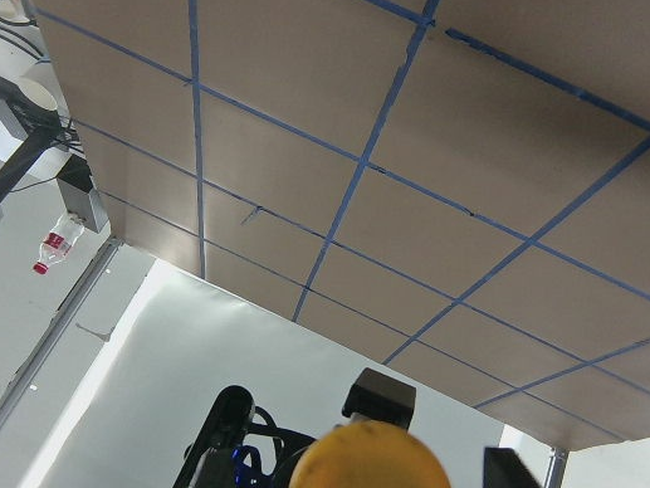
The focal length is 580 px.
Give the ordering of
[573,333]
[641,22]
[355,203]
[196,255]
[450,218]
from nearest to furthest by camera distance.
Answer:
[641,22], [450,218], [355,203], [573,333], [196,255]

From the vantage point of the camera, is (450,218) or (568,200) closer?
(568,200)

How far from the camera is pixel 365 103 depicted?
666 mm

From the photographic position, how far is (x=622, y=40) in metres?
0.485

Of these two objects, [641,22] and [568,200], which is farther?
[568,200]

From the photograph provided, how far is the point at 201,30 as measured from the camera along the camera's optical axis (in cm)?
67.1

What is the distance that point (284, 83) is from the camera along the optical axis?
69.0 cm

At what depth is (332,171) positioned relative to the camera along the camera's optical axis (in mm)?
804

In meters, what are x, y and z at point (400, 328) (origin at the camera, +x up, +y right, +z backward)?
(-0.171, 0.151, -1.171)

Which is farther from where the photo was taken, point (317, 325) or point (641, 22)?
point (317, 325)

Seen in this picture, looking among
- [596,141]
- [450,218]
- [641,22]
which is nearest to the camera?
[641,22]

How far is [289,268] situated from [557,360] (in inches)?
20.16

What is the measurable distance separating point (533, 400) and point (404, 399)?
1.068 meters

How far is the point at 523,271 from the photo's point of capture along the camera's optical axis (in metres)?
0.828

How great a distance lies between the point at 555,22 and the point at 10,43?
903mm

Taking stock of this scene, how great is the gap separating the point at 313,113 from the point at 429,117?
0.482 feet

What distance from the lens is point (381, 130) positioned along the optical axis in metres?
0.692

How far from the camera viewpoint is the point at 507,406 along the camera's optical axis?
4.298ft

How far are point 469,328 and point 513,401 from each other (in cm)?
33.1

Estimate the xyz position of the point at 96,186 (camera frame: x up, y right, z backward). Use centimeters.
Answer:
(11.5, -45.9, -117.1)

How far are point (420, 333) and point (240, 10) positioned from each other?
2.425ft

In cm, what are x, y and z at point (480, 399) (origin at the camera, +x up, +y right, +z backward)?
(-35.6, 35.7, -133.6)

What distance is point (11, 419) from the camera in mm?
1222
